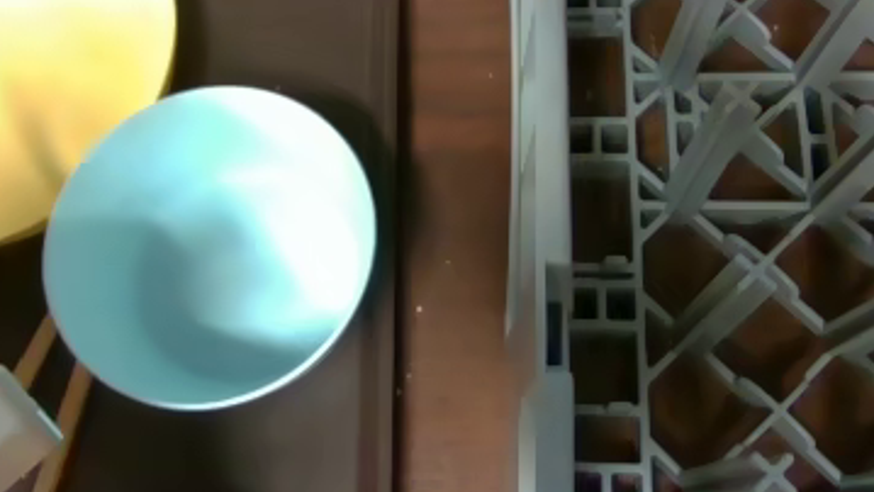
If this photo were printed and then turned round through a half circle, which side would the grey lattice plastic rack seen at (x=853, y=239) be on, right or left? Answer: left
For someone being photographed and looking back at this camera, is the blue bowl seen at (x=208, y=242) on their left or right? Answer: right
